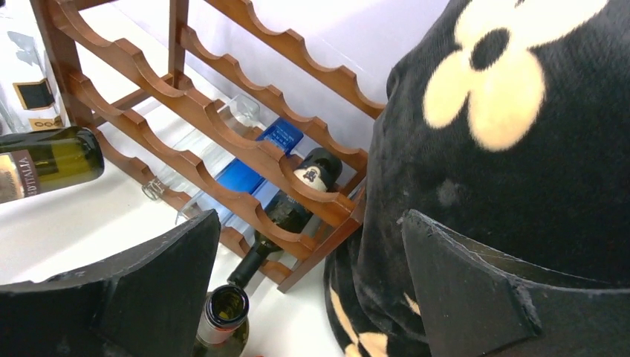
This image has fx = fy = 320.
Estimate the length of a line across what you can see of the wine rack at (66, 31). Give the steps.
Physical size ≈ 25.7 cm
Edges: (138, 181), (238, 63)
Apparent size = sqrt((238 - 138)^2 + (181 - 63)^2) = 155 px
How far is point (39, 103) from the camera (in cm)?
42.5
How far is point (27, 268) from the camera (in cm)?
41.8
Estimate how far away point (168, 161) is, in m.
0.434
